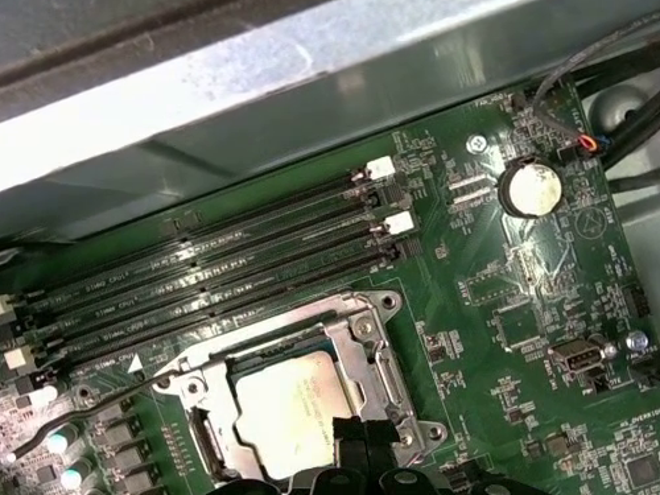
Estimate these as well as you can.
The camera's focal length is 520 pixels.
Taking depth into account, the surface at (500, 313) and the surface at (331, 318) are 2.6 inches apart.
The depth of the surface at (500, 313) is 8.1 inches.
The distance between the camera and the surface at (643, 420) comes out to 8.2 inches.
